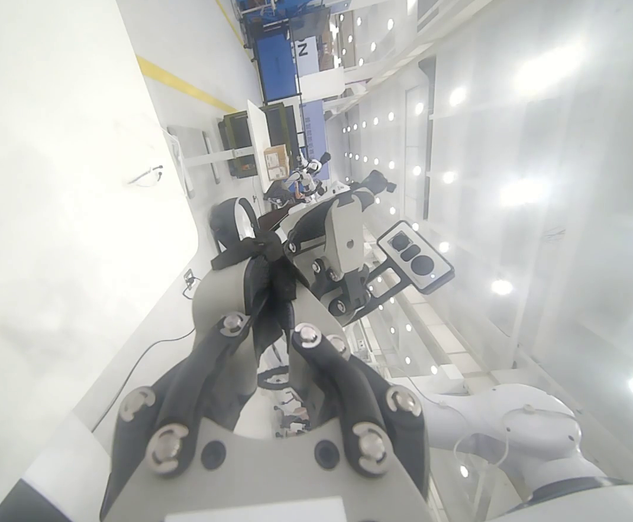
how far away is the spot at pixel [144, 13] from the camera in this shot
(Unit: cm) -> 159.8 cm.
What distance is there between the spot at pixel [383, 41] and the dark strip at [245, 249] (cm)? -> 755.9 cm.
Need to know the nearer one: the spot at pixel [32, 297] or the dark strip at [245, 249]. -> The dark strip at [245, 249].
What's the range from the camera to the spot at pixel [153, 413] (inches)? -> 2.6 in.
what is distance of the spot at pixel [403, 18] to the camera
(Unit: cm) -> 562.8 cm.
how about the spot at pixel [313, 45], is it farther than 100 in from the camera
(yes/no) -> Yes.
